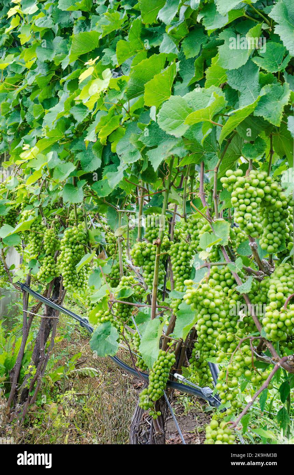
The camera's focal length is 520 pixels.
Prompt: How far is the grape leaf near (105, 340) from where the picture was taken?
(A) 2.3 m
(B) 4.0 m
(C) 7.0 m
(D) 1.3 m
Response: D

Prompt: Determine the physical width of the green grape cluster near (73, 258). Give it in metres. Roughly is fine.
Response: 0.1 m

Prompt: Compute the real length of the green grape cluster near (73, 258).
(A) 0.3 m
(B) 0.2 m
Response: B

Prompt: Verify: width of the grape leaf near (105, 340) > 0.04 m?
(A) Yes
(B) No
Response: A

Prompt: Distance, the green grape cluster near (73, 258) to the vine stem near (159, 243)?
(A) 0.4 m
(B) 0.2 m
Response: A

